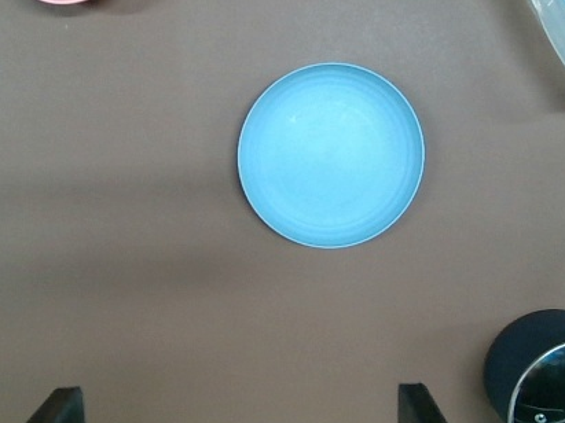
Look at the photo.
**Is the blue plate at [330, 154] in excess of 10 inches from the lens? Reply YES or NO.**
YES.

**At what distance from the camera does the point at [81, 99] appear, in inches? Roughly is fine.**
Approximately 22 inches.

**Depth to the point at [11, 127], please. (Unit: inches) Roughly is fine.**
Approximately 23 inches.

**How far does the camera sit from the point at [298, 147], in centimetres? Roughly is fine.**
Approximately 58 centimetres.

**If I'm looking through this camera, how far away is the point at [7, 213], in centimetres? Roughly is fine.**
Approximately 60 centimetres.

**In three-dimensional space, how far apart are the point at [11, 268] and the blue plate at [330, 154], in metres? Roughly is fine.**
Approximately 0.39 metres.

